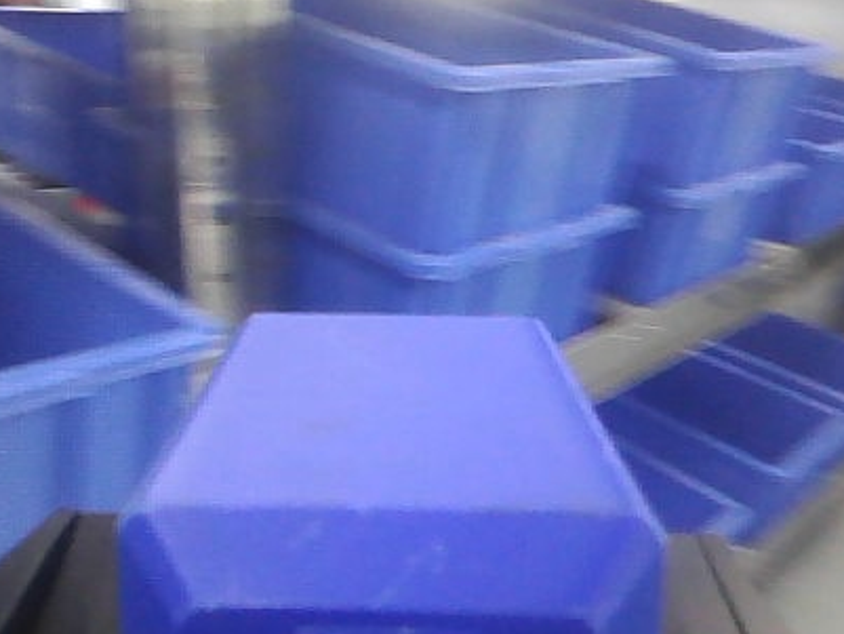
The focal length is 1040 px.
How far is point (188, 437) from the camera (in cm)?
9.9
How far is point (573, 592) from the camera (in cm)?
7.7
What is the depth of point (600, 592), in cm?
7.7
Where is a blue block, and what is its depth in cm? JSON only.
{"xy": [392, 542], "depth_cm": 8.2}
